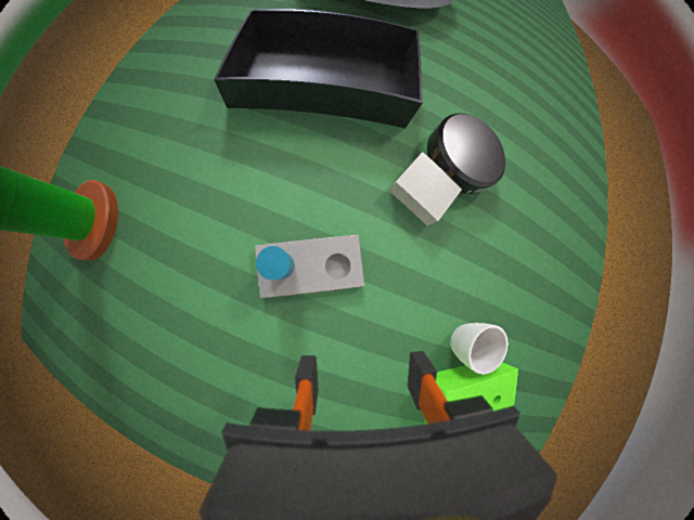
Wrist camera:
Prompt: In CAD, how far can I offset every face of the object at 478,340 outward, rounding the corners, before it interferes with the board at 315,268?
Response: 104 mm

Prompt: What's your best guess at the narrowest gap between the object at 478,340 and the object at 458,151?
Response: 131 mm

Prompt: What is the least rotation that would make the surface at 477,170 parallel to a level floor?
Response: 0°

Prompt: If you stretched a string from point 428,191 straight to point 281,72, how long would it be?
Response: 209 mm

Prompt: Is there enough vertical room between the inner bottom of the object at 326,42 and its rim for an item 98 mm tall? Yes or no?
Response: no

